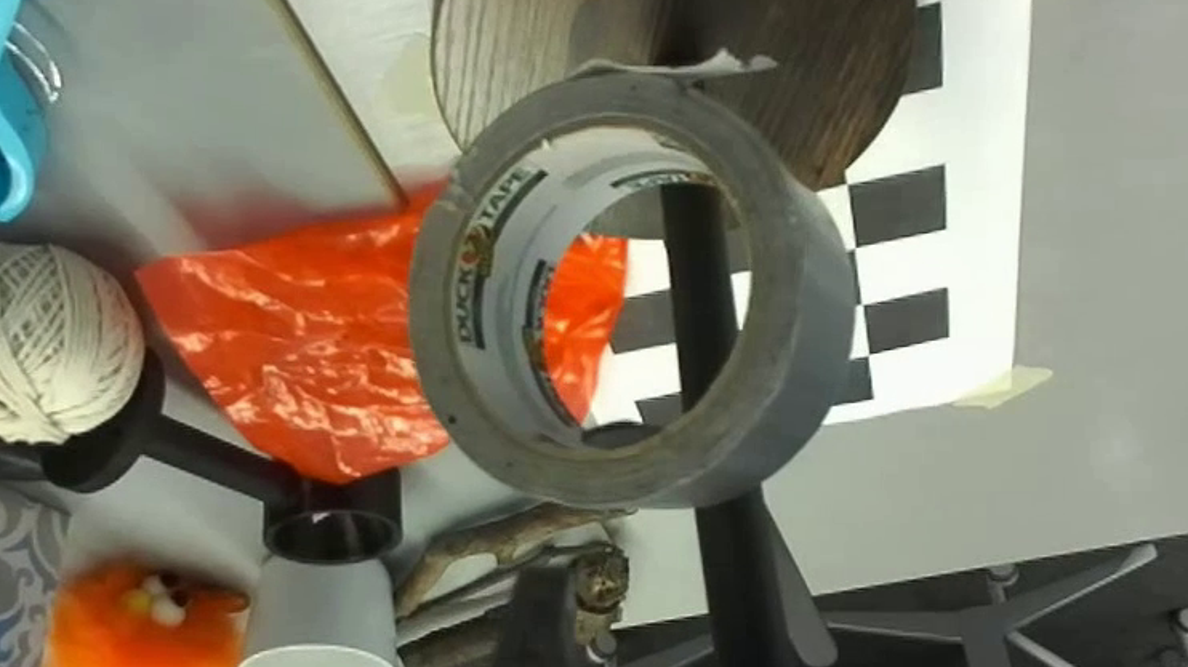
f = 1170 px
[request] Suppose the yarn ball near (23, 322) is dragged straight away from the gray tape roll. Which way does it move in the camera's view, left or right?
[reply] left
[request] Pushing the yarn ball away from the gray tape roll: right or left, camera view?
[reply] left
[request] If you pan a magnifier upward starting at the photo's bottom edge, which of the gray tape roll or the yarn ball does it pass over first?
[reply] the yarn ball
